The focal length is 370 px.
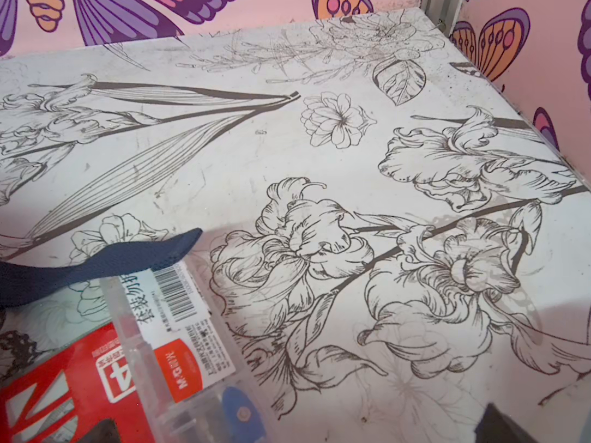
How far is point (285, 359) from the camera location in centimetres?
17.2

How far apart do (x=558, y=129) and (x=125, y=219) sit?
35.4cm

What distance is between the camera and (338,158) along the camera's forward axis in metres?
0.259

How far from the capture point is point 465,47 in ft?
1.391

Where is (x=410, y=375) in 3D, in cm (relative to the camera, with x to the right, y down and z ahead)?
(5.3, 6.7, 16.8)

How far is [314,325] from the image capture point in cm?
18.3

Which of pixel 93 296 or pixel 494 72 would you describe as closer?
pixel 93 296

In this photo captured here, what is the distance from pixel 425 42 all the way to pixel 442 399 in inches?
12.33

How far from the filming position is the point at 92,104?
29.8 centimetres

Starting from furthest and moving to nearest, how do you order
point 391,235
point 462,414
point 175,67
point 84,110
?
point 175,67
point 84,110
point 391,235
point 462,414

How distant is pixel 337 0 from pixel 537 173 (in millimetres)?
286

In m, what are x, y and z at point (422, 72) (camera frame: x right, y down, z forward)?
(0.112, -0.123, 0.326)

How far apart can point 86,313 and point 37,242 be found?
0.061 m

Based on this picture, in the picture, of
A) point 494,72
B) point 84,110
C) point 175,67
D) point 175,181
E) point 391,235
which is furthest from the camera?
point 494,72

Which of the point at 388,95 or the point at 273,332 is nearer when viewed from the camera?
the point at 273,332

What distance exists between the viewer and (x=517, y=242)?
0.214 metres

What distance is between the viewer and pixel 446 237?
21.6 cm

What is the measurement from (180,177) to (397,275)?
15.1cm

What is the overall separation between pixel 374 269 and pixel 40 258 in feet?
0.618

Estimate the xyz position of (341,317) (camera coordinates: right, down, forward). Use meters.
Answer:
(0.023, 0.046, 0.185)

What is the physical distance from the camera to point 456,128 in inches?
10.93

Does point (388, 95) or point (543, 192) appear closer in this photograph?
point (543, 192)

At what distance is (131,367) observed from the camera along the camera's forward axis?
156 millimetres
